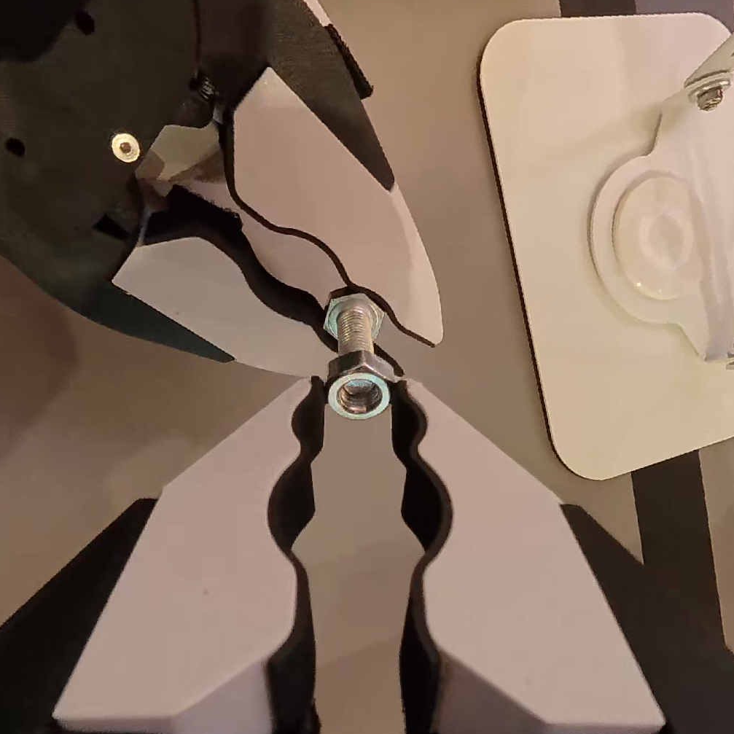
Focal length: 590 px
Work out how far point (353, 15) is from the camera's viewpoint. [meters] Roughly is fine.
About 0.28 meters.
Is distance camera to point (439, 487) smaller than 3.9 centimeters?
No.
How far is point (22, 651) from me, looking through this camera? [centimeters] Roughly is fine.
About 7 centimeters.
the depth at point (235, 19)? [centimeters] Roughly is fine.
About 13 centimeters.
